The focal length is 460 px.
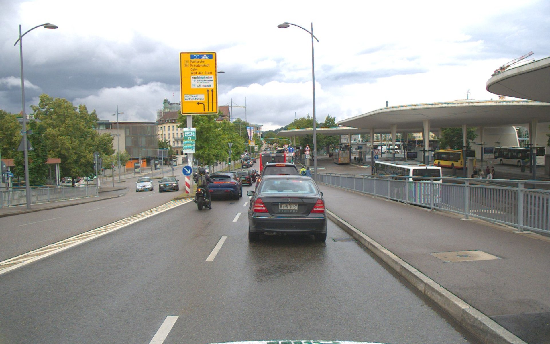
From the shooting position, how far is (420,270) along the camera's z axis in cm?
639

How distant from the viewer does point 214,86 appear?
29.0m

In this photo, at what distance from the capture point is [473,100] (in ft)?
119

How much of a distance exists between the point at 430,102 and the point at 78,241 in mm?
32722

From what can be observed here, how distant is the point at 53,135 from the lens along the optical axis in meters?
53.7

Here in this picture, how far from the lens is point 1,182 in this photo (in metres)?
26.5

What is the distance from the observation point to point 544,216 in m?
8.45

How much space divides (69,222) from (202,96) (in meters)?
15.1

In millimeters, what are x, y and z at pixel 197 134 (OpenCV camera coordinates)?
(-6997, -2800, 39294)

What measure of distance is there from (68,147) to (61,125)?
14.1 feet

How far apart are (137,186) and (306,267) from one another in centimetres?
4912

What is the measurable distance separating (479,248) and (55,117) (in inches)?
2550

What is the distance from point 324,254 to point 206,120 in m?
31.1

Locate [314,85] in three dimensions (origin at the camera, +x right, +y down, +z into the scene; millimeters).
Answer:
(1805, -4119, 23801)

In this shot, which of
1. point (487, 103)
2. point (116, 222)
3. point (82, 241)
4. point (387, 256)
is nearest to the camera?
point (387, 256)

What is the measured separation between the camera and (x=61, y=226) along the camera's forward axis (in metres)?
14.4

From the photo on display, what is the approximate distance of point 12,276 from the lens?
668cm

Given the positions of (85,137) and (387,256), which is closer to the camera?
(387,256)

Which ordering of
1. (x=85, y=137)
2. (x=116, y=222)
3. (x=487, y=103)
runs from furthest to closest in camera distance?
(x=85, y=137) → (x=487, y=103) → (x=116, y=222)

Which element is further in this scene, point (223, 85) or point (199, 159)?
point (199, 159)

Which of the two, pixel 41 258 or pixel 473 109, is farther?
pixel 473 109

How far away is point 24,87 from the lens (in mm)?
22596

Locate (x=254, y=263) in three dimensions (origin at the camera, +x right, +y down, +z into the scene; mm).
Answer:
(-417, 1474, 7631)
